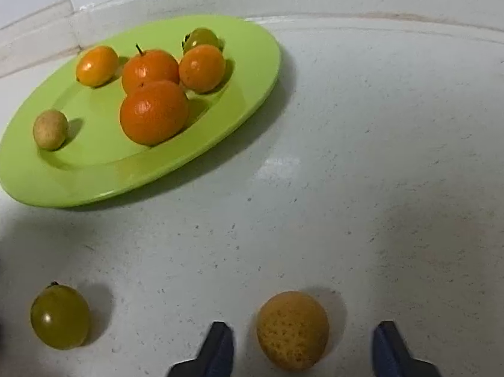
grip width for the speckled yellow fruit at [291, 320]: 24 mm
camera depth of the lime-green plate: 187 mm
